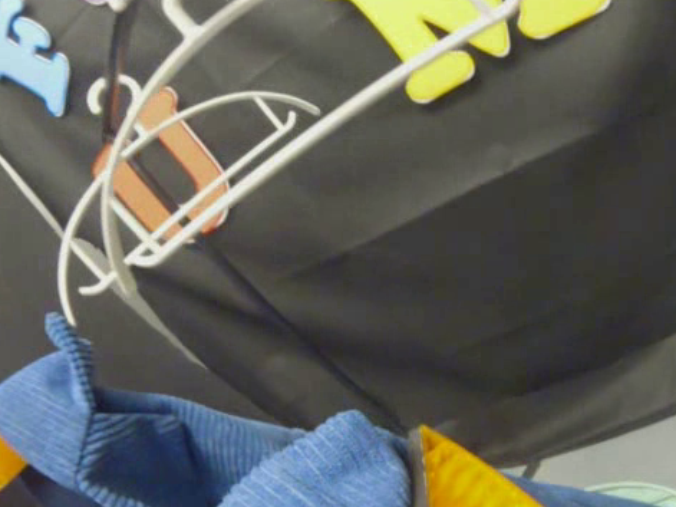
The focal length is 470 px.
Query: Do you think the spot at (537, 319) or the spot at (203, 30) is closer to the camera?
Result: spot at (203, 30)
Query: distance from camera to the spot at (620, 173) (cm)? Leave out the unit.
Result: 64.6
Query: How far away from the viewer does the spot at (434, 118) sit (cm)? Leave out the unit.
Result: 67.2
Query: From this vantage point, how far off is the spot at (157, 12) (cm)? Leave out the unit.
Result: 66.9
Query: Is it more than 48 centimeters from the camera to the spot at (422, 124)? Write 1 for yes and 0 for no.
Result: 1
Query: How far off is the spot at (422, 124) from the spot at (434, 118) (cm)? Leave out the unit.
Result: 2.1
